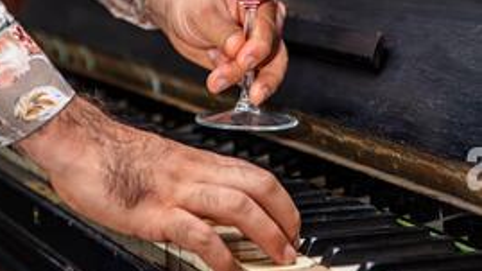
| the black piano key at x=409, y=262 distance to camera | 118.9 cm |
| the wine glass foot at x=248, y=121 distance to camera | 145.2 cm |
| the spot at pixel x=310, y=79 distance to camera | 156.5 cm |
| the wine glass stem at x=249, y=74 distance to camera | 145.4 cm |
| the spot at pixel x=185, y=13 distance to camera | 151.3 cm |
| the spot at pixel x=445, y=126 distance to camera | 138.8 cm |
